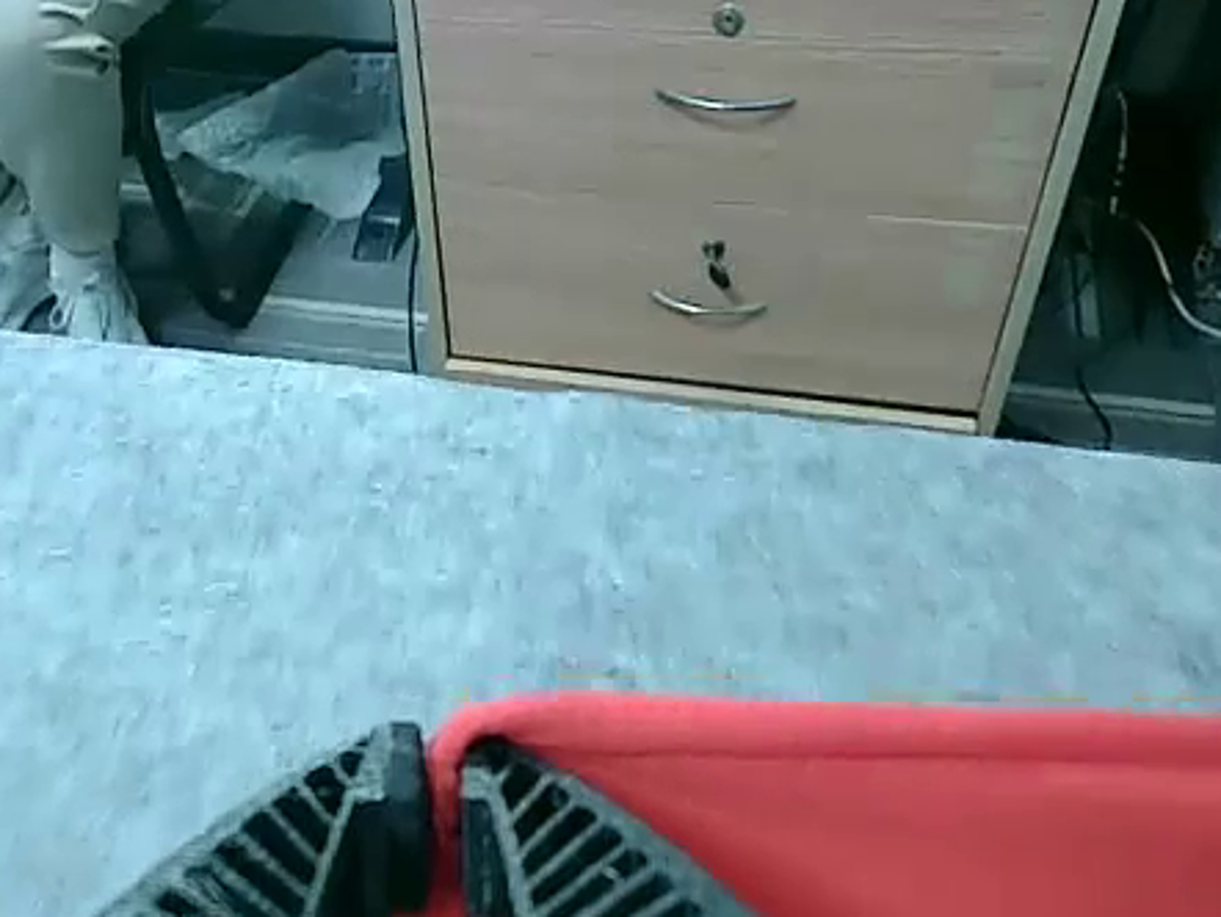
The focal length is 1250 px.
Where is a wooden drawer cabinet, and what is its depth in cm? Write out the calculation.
Pixel: (750, 156)
Endpoints: (412, 169), (1070, 169)
Apparent size = 1070 - 412 = 658 px
Real size ≈ 50.0 cm
Depth = focal length × real size / apparent size = 1250 × 50.0 / 658 = 95.0 cm
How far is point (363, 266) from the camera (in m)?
1.439
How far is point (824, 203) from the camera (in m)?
0.977
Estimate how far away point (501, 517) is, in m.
0.348
